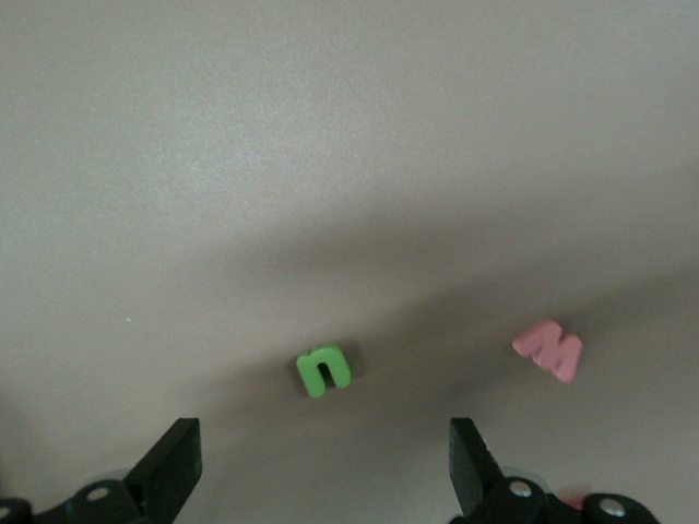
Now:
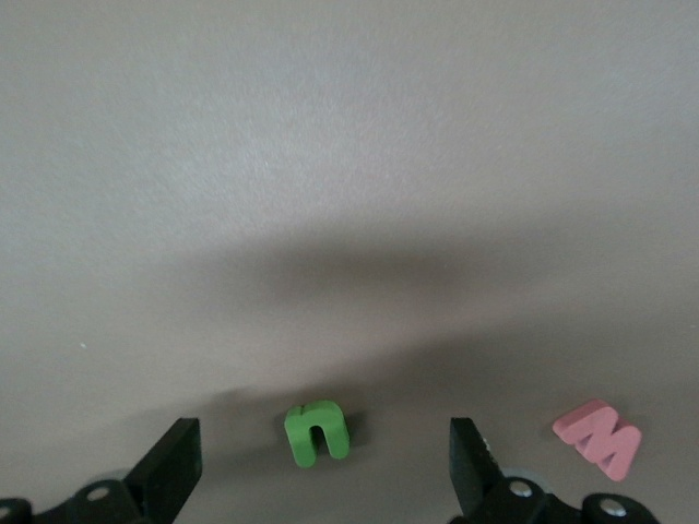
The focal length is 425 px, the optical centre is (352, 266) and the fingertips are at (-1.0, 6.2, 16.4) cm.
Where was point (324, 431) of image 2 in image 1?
[329, 367]
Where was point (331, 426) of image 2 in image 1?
[334, 363]
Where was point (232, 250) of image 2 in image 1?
[238, 230]
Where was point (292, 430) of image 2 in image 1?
[303, 367]
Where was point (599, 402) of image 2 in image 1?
[546, 320]
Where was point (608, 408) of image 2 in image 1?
[554, 324]
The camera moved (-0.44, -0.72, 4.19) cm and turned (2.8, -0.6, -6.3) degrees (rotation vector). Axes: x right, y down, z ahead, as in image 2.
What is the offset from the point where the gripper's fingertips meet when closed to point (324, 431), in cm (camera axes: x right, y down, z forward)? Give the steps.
Same point in image 1: (329, 367)
Lens distortion: small
Corrected for the turn = (329, 367) rotated by (-2.8, 0.6, 6.3) degrees = (321, 386)
Shift in y = 386 - 431 = -45 px
Pixels from centre = 386 - 266 = 120 px
Depth = (focal length * move down - pixels from centre * move ahead) / shift = (425 * (-0.72) - 120 * 4.19) / (-45) = (-306 - 502.8) / (-45) = -808.8 / (-45) = 18.0 cm
Right of the camera = (x - centre x) * depth / focal length = (324 - 352) * 18.0 / 425 = -1.2 cm
Down from the camera = (y - centre y) * depth / focal length = (431 - 266) * 18.0 / 425 = 7.0 cm
Offset = (right, down, depth) - fingertips = (-1.2, 7.0, 18.0) - (-1.0, 6.2, 16.4) = (-0.2, 0.8, 1.6) cm
If I closed now, would that point be between the fingertips? maybe
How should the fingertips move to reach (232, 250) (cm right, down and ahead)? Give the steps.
Same point in image 1: (238, 230)
Lens distortion: small
Corrected for the turn = (238, 230) rotated by (-2.8, 0.6, 6.3) degrees = (247, 239)
Shift in x = 247 - 232 = 15 px
Pixels from centre = 247 - 352 = -105 px
Depth = (focal length * move right - pixels from centre * move ahead) / shift = (425 * (-0.44) - (-105) * 4.19) / 15 = (-187 - (-439.95)) / 15 = 252.95 / 15 = 16.9 cm
Right of the camera = (x - centre x) * depth / focal length = (232 - 352) * 16.9 / 425 = -4.8 cm
Down from the camera = (y - centre y) * depth / focal length = (250 - 266) * 16.9 / 425 = -0.6 cm
Offset = (right, down, depth) - fingertips = (-4.8, -0.6, 16.9) - (-1.0, 6.2, 16.4) = (-3.8, -6.8, 0.5) cm
If I closed now, would that point be between the fingertips? no
